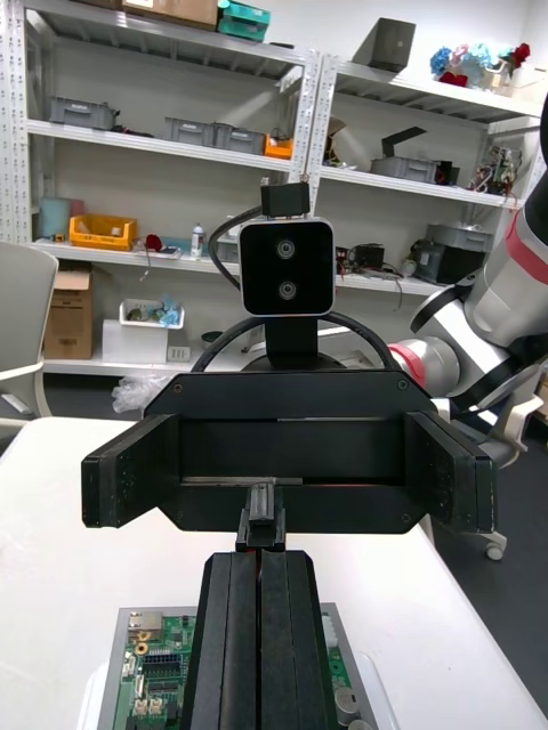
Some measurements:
- Please tell me the depth of the spot at (464, 183) as seen from the camera. In cm, please.
= 288.4
- Range to the board at (148, 674)? In cm, please.
= 32.5
- depth from camera for the spot at (270, 209)
In cm, please.
= 20.1
- What's the camera depth reading for the spot at (395, 181)? In cm, please.
= 246.1
- I want to know how far the spot at (299, 427) is from the camera. In cm, please.
= 18.1
